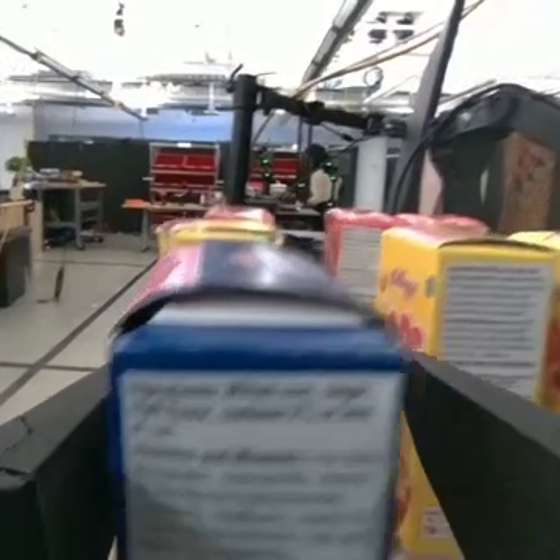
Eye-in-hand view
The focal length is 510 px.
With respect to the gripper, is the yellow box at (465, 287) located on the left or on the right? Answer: Right
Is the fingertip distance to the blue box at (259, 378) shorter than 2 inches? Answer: Yes
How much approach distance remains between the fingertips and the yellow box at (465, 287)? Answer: Around 7 centimeters
